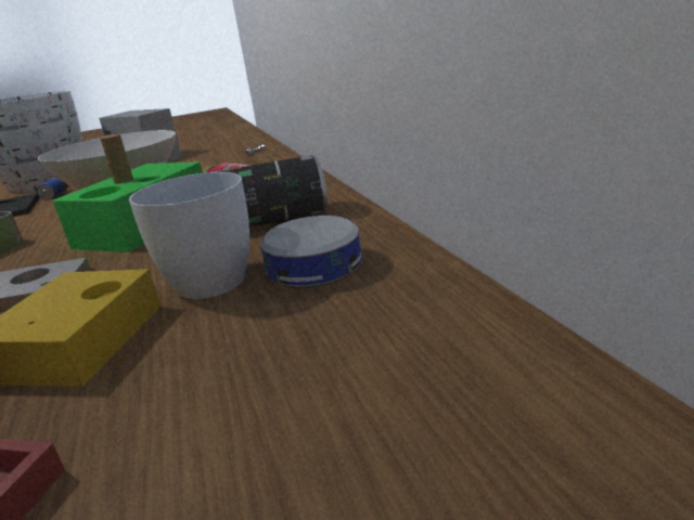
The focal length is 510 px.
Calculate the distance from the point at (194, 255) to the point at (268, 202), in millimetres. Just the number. 160
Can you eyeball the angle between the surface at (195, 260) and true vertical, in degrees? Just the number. 9
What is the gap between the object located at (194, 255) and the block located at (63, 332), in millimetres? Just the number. 8
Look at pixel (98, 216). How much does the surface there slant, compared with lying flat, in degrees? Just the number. 90
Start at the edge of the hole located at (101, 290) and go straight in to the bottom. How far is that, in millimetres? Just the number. 8
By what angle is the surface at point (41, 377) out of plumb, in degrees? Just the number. 0
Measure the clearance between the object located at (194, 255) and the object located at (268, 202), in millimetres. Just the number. 62
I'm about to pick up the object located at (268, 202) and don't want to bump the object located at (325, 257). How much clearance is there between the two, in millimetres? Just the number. 74
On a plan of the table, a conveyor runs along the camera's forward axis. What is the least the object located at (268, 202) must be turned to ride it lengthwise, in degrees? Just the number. 81
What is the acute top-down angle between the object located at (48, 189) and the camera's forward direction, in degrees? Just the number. 1
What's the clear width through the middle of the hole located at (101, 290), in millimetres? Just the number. 29
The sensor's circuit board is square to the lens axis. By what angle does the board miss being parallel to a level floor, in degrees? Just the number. 66
